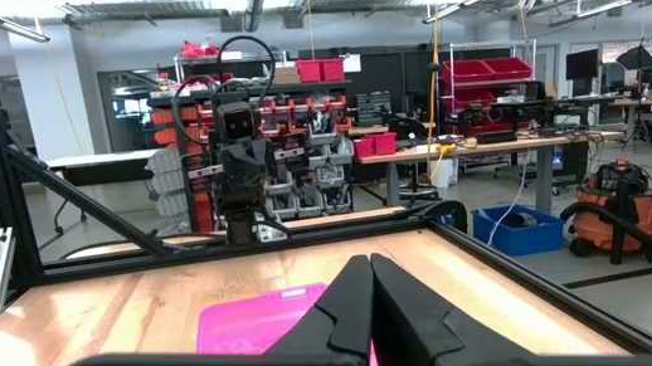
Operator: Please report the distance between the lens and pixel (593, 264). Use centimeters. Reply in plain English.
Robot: Pixel (593, 264) appears at a camera distance of 239.3 centimeters.
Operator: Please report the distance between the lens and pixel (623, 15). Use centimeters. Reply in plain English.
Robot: Pixel (623, 15) appears at a camera distance of 508.8 centimeters.
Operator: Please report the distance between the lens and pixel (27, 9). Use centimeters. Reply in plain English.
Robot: Pixel (27, 9) appears at a camera distance of 441.0 centimeters.
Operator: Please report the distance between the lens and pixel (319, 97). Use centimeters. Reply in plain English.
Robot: Pixel (319, 97) appears at a camera distance of 233.1 centimeters.
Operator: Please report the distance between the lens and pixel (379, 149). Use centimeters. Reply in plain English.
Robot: Pixel (379, 149) appears at a camera distance of 250.5 centimeters.
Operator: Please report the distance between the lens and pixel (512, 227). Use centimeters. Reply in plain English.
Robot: Pixel (512, 227) appears at a camera distance of 275.5 centimeters.
